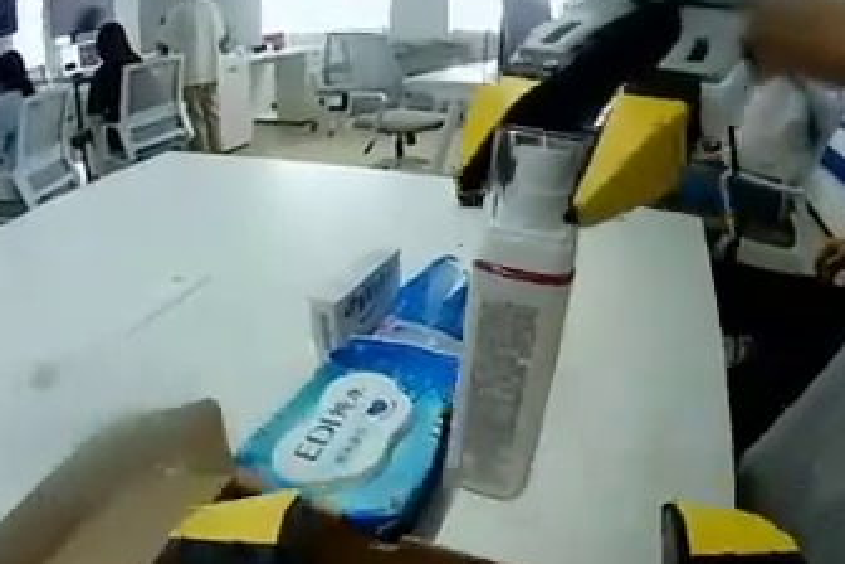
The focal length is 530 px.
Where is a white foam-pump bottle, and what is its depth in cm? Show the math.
Location: (521, 283)
Opposite edges: (468, 304), (562, 322)
Apparent size = √((562 − 468)² + (322 − 304)²) = 96 px
Physical size ≈ 2.7 cm
Distance from the camera = focal length × physical size / apparent size = 530 × 2.7 / 96 = 14.9 cm
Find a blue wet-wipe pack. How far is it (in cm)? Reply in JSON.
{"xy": [358, 439], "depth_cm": 31.2}
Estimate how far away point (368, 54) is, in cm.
342.6
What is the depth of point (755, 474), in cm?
33.7
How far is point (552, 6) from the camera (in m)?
1.152
